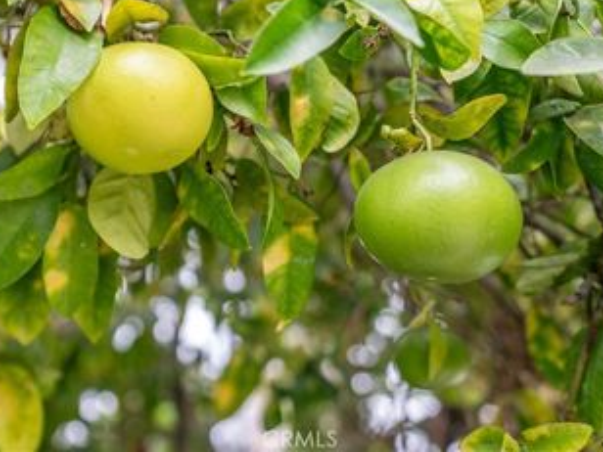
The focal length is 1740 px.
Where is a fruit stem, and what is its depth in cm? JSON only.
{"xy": [416, 98], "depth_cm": 119.5}
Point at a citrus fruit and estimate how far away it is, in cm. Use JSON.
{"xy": [141, 108], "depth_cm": 110.8}
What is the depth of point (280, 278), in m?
1.275
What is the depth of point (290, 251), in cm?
128.5
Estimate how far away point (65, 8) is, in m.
1.144
